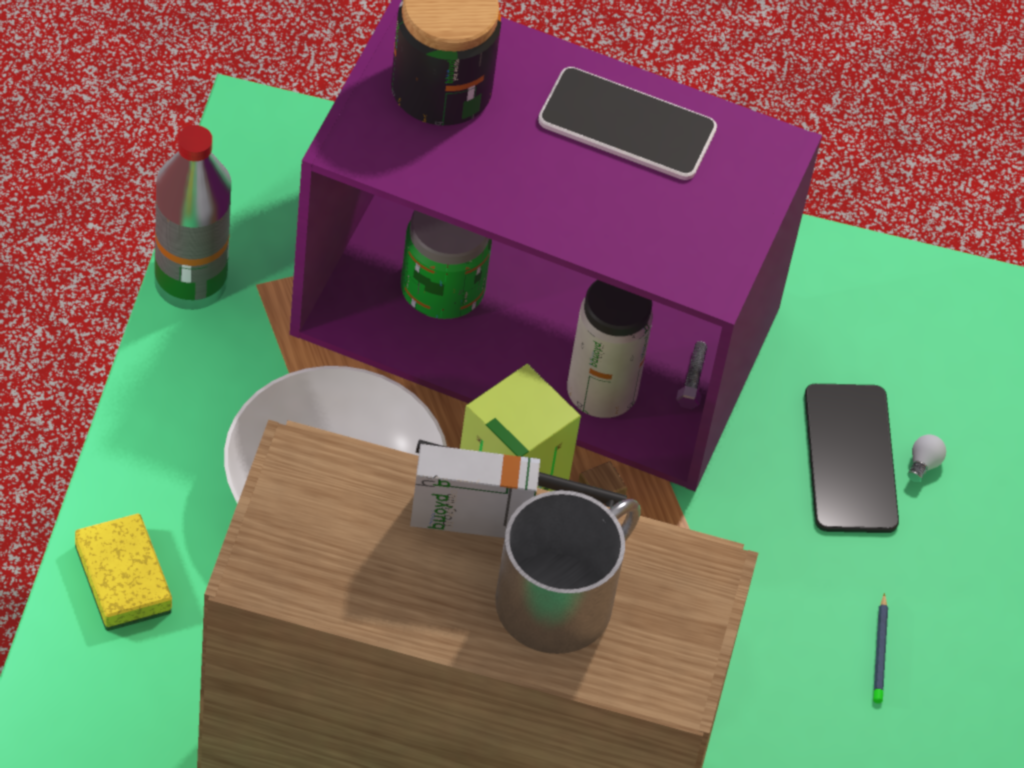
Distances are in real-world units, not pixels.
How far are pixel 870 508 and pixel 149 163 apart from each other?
1.308 m

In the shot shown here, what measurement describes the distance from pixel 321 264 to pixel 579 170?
293 mm

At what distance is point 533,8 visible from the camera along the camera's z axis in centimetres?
470.0

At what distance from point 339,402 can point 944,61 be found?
1445 millimetres

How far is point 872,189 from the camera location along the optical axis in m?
4.591

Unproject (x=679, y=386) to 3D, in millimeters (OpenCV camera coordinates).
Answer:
(151, 2, 3553)

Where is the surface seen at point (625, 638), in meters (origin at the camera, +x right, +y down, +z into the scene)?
(0.084, 0.189, 2.932)

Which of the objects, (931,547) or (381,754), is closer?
(381,754)

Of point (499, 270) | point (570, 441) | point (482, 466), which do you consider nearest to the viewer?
point (482, 466)

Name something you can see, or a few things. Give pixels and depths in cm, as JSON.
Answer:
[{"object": "bolt", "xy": [690, 389], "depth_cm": 353.0}, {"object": "bulb", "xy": [926, 456], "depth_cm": 351.6}]

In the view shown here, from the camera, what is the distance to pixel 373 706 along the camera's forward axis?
9.786ft

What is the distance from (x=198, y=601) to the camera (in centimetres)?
339.7

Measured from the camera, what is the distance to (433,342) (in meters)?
3.557

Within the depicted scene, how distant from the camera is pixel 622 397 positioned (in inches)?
137.77

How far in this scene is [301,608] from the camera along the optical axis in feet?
9.588

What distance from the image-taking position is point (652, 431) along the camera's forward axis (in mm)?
3523

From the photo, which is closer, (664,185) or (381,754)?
(381,754)

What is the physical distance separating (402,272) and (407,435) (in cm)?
16.9
